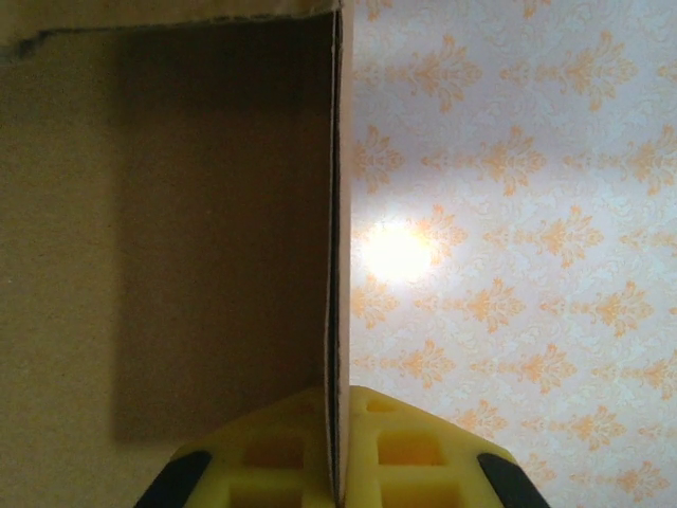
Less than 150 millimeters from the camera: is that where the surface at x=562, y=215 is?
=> No.
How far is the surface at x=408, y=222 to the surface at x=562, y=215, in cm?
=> Roughly 13.9 centimeters.
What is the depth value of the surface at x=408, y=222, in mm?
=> Roughly 391 millimeters.
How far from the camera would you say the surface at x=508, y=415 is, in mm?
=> Roughly 451 millimeters from the viewpoint.
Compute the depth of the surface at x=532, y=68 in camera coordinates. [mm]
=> Around 339 millimeters.
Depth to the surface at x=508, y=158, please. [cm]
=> Roughly 36.4 centimeters from the viewpoint.
